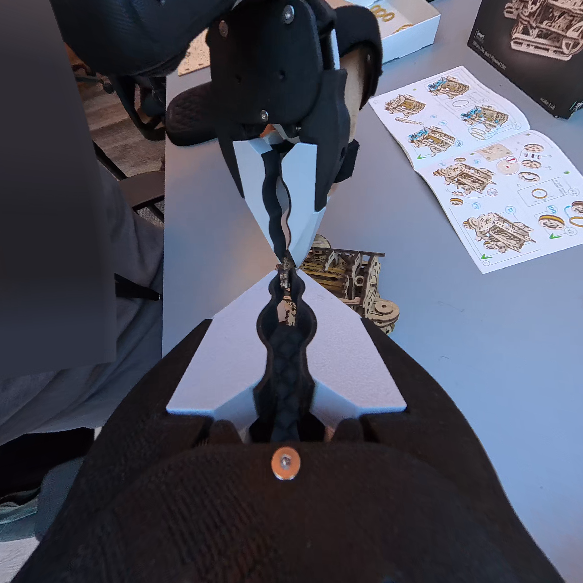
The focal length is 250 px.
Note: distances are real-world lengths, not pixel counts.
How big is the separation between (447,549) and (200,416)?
5.4 cm

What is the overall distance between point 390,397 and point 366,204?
0.921 feet

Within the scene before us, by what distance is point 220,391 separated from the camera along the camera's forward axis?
68 mm

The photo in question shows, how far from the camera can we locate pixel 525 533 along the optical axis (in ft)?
0.147

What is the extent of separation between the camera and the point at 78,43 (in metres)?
0.074

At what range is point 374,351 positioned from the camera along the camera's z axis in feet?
0.265

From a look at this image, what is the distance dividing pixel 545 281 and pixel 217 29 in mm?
325

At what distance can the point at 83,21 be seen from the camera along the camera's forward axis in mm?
68

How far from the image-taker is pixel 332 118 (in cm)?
13.0

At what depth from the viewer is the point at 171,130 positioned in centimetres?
40.2

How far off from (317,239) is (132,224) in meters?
0.268

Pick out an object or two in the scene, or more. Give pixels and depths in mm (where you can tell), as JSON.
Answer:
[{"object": "white tray", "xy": [407, 25]}, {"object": "open instruction booklet", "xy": [493, 175], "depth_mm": 281}, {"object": "dark kit box", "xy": [531, 50], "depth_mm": 297}]

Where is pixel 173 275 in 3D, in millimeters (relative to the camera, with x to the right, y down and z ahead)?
(-152, -20, 317)

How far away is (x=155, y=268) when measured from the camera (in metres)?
0.334

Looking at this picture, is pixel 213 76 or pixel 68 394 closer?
pixel 213 76

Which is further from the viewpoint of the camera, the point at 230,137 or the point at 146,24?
the point at 230,137

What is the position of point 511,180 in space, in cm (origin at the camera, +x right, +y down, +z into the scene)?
(24.3, -12.3, 27.5)

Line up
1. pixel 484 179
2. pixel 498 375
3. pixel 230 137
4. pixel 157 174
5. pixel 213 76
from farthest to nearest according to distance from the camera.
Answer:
pixel 157 174 → pixel 484 179 → pixel 498 375 → pixel 230 137 → pixel 213 76
